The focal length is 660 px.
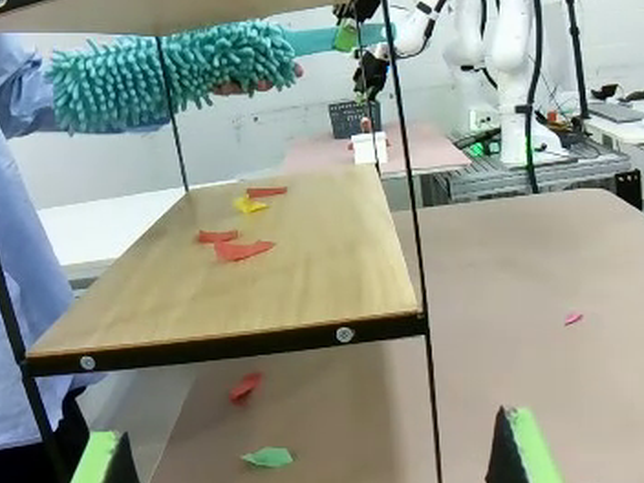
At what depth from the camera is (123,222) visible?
1352mm

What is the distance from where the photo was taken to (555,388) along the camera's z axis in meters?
0.51

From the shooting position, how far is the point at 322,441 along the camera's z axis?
0.49 meters

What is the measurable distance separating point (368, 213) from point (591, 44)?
3.57 metres

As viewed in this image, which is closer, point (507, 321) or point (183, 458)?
point (183, 458)

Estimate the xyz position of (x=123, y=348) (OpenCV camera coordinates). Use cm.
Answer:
(-9.5, 5.2, 30.7)

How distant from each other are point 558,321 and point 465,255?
239 mm

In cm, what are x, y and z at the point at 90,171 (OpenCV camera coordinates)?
(-97.9, -30.1, 268.5)

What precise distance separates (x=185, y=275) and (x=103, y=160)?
2601mm

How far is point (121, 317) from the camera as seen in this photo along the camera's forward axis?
34.2 centimetres

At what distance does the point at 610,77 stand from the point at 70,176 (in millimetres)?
2971

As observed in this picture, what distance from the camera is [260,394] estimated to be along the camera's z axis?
577 mm

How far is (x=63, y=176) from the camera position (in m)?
2.41

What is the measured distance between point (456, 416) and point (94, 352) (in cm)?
29.8

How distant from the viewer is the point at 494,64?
194.9cm

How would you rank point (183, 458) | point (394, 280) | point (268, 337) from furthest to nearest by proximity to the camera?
point (183, 458)
point (394, 280)
point (268, 337)

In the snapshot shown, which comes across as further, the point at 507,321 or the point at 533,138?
the point at 533,138

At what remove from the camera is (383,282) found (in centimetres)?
34.0

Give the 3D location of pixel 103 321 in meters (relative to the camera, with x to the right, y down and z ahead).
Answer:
(-0.117, 0.043, 0.343)

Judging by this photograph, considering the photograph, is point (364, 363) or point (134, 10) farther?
point (364, 363)

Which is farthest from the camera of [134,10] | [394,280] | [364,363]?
[364,363]

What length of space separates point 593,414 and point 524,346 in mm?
129

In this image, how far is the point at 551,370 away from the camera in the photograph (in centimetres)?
54.0
